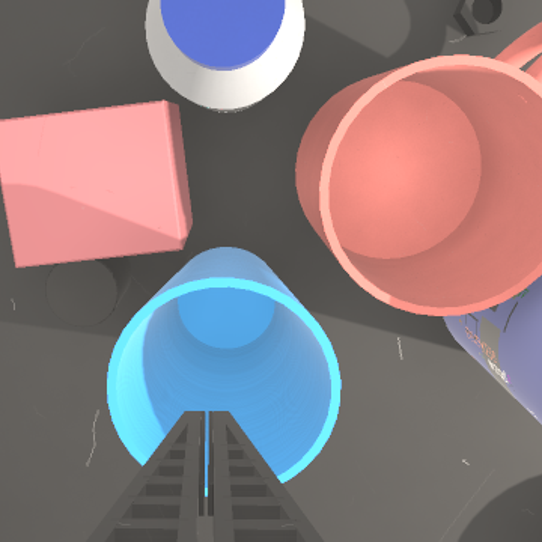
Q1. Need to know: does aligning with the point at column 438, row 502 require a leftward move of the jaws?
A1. nope

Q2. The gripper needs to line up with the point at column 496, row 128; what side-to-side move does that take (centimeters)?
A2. right by 11.7 cm

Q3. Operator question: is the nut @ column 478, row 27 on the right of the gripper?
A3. yep

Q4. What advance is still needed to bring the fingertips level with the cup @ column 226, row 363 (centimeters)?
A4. 14.8 cm

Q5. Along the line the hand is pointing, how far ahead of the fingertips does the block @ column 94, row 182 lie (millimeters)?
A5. 99 mm

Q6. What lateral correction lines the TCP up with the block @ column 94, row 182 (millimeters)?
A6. left by 41 mm

